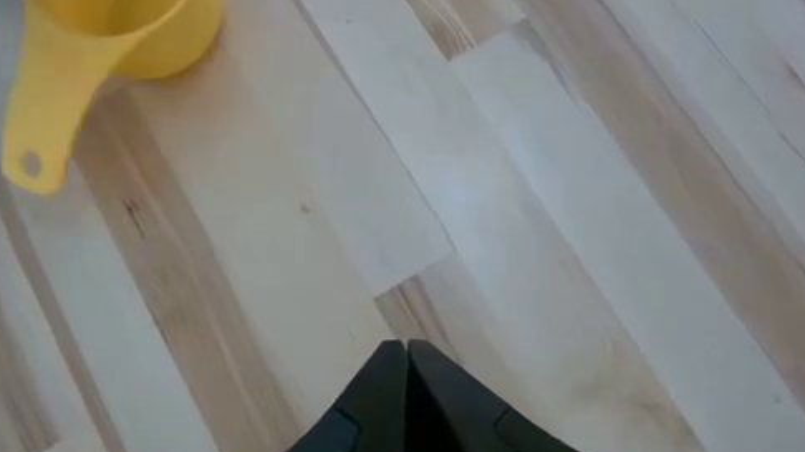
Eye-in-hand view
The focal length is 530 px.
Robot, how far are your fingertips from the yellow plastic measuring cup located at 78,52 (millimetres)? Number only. 194
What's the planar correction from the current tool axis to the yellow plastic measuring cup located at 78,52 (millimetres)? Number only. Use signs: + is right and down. (-122, -64)
